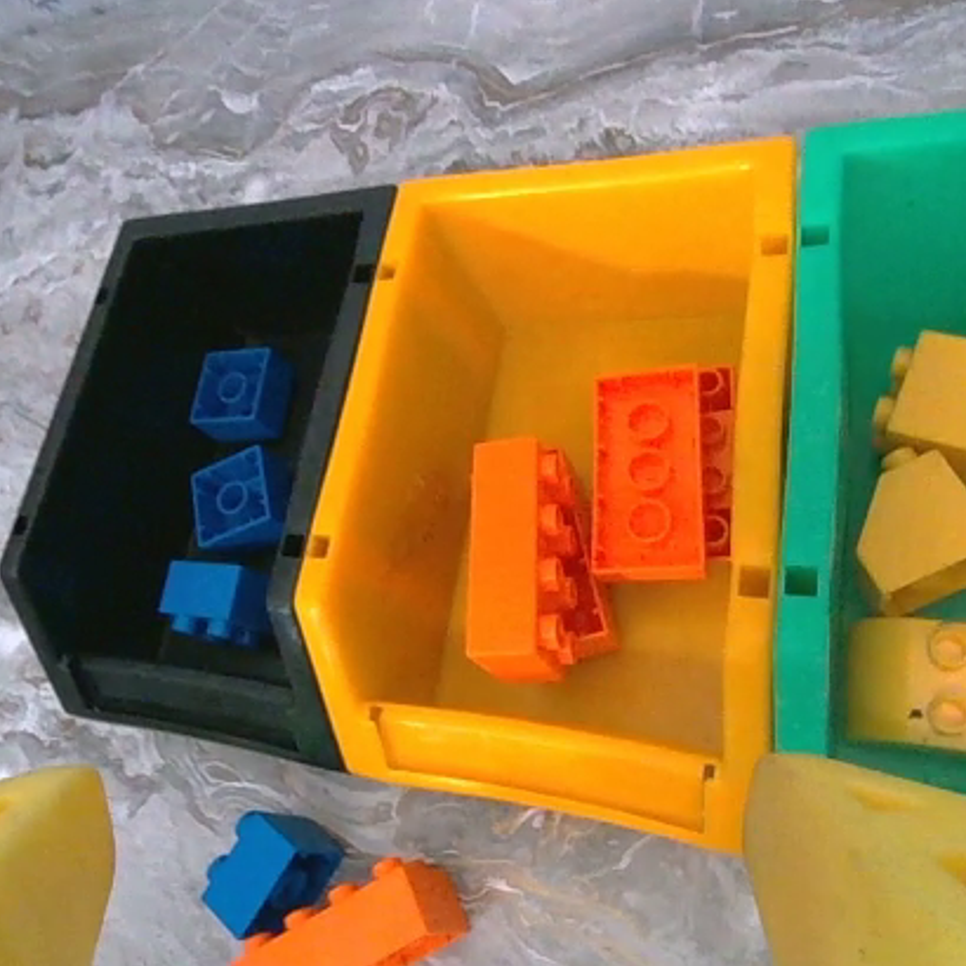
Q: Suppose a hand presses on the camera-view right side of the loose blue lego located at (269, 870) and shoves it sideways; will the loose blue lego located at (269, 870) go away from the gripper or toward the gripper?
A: away from the gripper
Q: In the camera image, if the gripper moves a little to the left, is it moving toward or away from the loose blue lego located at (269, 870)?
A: toward
